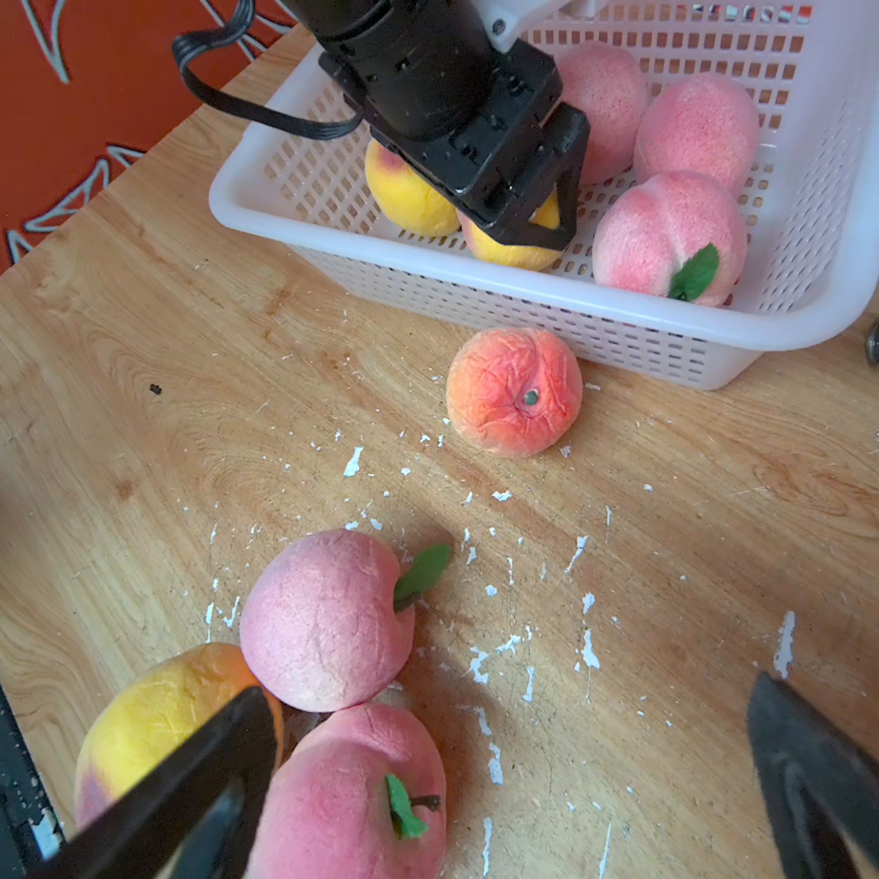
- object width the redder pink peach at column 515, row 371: 7cm
